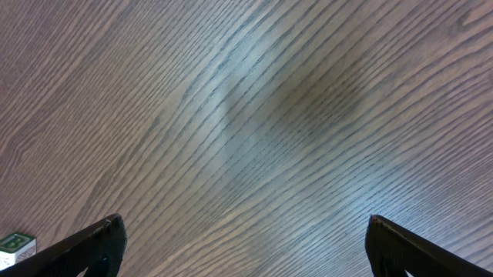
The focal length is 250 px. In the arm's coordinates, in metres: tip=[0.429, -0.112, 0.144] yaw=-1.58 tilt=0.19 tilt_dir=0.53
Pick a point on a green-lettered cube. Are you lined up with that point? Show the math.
Green-lettered cube: pixel (18, 245)
Spot straight below the gripper: (260, 133)
Gap right in the picture ~ -0.288 m
Gap up in the picture ~ -0.145 m
Picture right, in the arm's axes = (cos(yaw), sin(yaw)) = (cos(-1.58), sin(-1.58)) = (-0.009, -1.000)
Picture up, in the arm's axes = (-sin(yaw), cos(yaw)) = (1.000, -0.009)
Move = gap right * picture right + gap up * picture up = -0.288 * (-0.009, -1.000) + (-0.145) * (1.000, -0.009) = (-0.142, 0.289) m
New position = tip + move = (0.429, -0.112) + (-0.142, 0.289) = (0.287, 0.177) m
Length of the move = sqrt((-0.142)**2 + 0.289**2) = 0.322 m
Lined up (within 0.02 m)? 0.322 >= 0.02, so no
